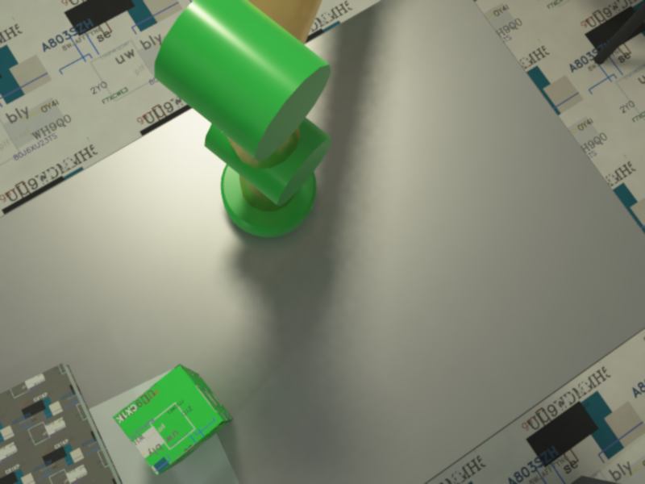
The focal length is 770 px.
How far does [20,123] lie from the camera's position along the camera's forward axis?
1.85m

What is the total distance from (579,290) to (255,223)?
1.326 ft

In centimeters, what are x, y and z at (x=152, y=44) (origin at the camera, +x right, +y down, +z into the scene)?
(-42.3, -49.2, 192.2)

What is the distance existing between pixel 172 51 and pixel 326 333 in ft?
1.53

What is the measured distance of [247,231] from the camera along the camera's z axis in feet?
3.03

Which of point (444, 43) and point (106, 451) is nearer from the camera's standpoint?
point (106, 451)

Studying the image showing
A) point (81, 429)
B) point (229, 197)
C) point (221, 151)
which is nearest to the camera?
point (221, 151)

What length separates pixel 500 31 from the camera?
2.00 m

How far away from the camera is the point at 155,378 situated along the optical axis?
88.9 centimetres

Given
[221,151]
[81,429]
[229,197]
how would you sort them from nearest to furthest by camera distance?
[221,151], [81,429], [229,197]

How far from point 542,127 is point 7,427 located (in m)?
0.73

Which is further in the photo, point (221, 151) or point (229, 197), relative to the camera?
point (229, 197)

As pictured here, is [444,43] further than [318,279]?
Yes

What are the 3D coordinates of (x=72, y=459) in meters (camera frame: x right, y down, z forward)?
(-0.271, 0.236, 0.837)

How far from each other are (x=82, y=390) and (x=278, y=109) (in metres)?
0.51

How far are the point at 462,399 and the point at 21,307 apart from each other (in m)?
0.53

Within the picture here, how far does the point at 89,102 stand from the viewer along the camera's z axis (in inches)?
73.94

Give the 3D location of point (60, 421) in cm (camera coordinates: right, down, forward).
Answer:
(-28.7, 19.7, 84.5)

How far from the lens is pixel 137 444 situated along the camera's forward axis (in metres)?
0.69

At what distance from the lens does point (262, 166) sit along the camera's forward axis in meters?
0.72

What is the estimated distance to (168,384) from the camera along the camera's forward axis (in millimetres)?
698

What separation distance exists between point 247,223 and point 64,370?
0.26 metres

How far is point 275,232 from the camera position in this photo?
909 millimetres
